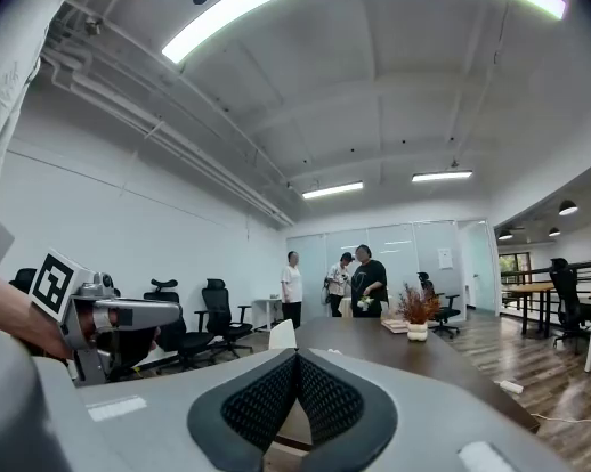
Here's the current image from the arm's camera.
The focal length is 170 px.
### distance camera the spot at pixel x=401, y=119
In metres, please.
About 2.536 m.

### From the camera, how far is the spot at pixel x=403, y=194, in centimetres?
Its depth is about 388.7 cm.

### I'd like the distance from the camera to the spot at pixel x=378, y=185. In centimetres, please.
About 421.8 cm.

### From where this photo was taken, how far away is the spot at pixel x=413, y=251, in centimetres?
341.1 cm, roughly.

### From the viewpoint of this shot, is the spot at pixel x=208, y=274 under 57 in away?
No.

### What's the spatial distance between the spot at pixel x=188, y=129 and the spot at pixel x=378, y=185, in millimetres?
Looks like 4292 mm.

